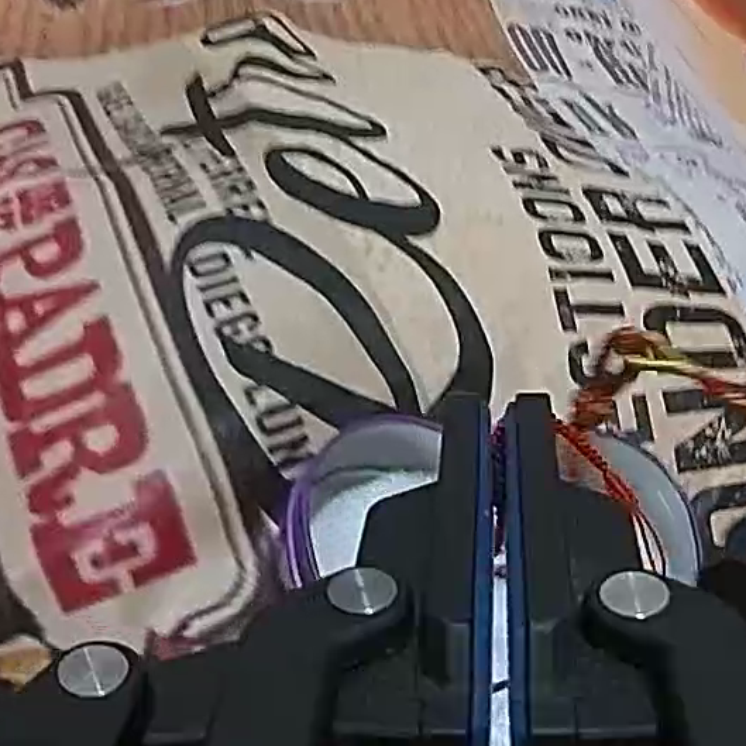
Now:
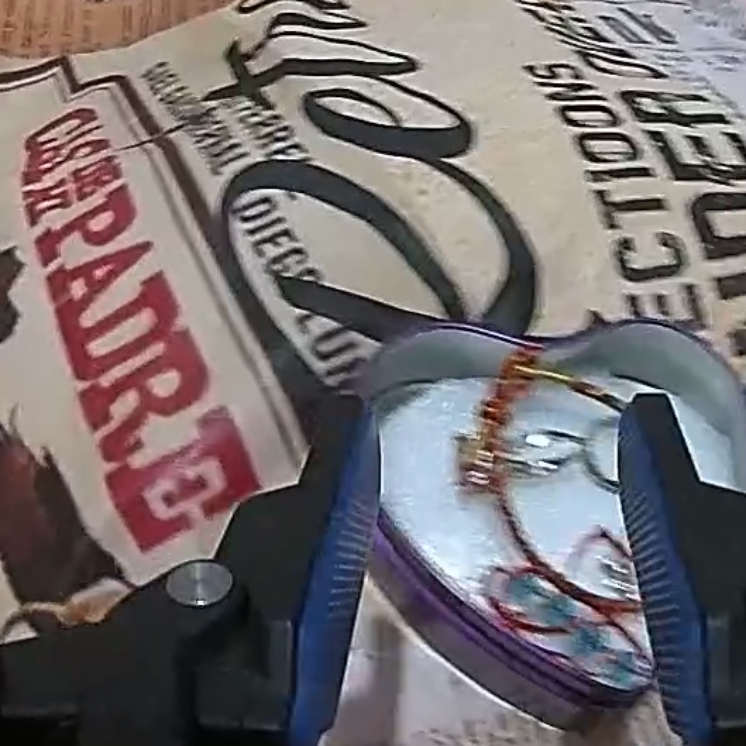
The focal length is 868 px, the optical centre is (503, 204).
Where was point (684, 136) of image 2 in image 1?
[645, 241]
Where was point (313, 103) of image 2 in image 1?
[276, 158]
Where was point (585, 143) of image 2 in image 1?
[548, 237]
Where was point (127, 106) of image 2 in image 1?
[79, 126]
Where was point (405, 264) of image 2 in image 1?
[359, 343]
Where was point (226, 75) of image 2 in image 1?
[185, 111]
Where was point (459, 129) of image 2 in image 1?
[422, 207]
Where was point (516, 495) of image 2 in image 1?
hidden
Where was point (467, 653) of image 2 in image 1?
out of view
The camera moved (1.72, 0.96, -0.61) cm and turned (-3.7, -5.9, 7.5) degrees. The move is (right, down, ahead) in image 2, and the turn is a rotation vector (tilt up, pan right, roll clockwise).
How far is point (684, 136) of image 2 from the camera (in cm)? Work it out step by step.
In image 1: (645, 241)
Lens distortion: small
Without the rotation = (645, 241) rotated by (3.7, 5.9, -7.5) degrees = (738, 160)
Disparity in x = 738 - 684 = 54 px
Pixels from centre = 738 - 503 = 235 px
Depth = (focal length × move right - pixels from centre × move ahead) / disparity = (868 × 1.72 - 235 × (-0.61)) / 54 = (1492.96 - (-143.35)) / 54 = 1636.31 / 54 = 30.3 cm
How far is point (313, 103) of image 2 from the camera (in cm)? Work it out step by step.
In image 1: (276, 158)
Lens distortion: small
Without the rotation = (276, 158) rotated by (3.7, 5.9, -7.5) degrees = (361, 127)
Disparity in x = 361 - 313 = 48 px
Pixels from centre = 361 - 503 = -142 px
Depth = (focal length × move right - pixels from centre × move ahead) / disparity = (868 × 1.72 - (-142) × (-0.61)) / 48 = (1492.96 - 86.62) / 48 = 1406.34 / 48 = 29.3 cm
